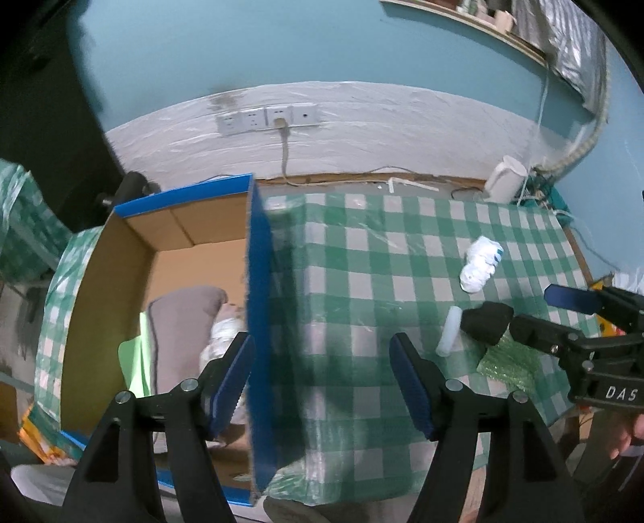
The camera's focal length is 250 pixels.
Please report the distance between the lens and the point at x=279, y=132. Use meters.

~0.748 m

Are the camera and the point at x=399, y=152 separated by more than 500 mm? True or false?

true

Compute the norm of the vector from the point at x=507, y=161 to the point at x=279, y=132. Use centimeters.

~87.3 cm

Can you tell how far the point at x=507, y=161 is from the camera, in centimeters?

~68.6 cm

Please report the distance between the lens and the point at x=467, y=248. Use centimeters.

~34.4 cm

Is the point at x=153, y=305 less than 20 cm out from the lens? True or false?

false

